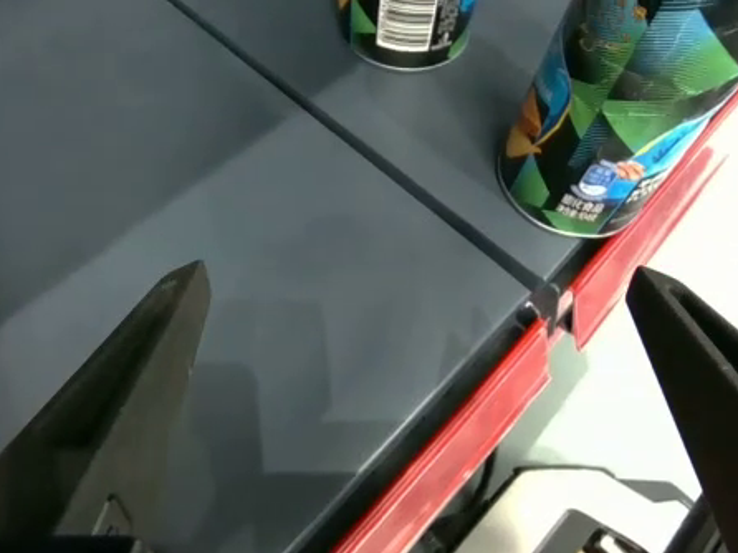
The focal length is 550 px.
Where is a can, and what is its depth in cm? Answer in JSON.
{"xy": [406, 33], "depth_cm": 25.1}
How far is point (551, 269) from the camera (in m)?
0.23
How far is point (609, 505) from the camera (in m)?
0.90
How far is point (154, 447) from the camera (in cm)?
9.7
